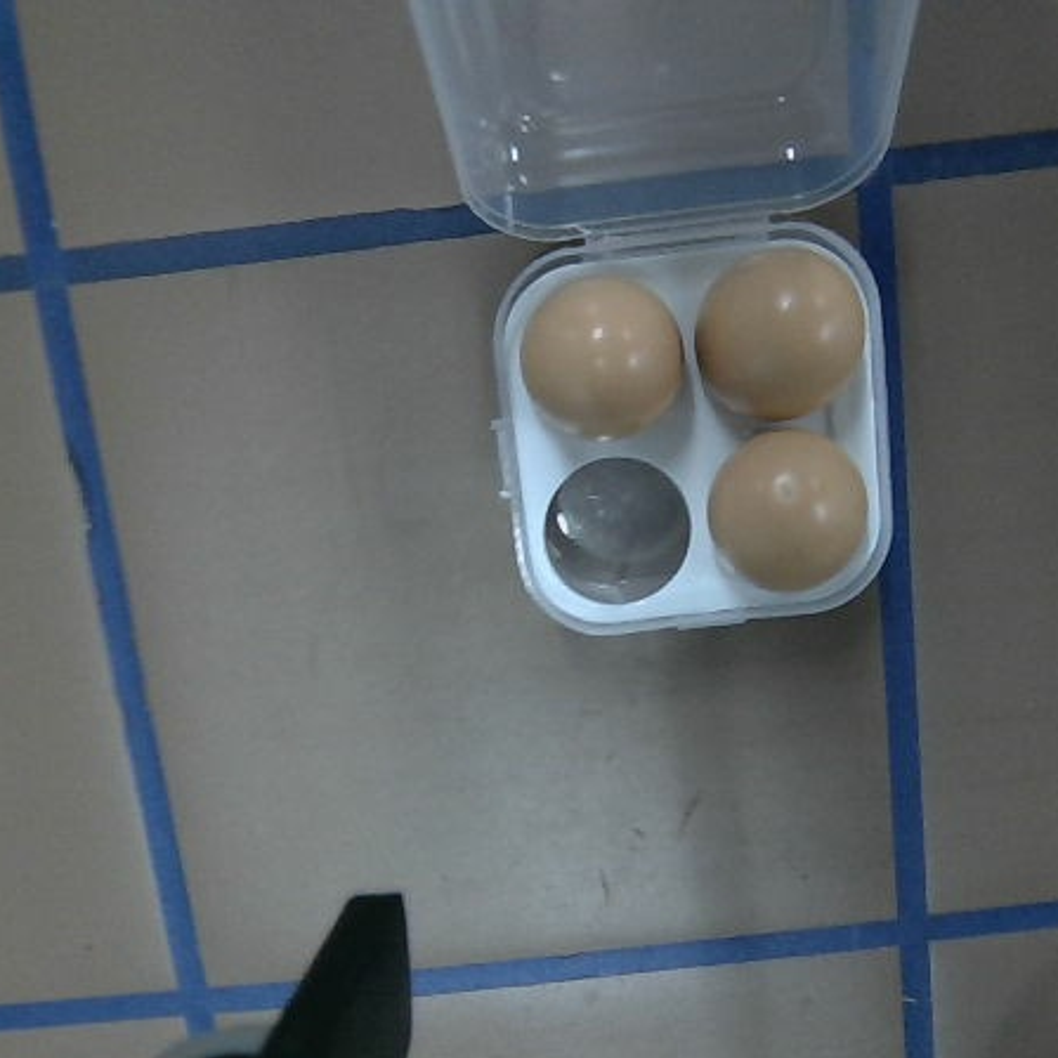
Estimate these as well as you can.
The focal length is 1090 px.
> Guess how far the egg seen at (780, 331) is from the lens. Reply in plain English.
Around 0.260 metres.
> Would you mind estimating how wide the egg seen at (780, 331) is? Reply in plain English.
I'd estimate 0.041 metres.
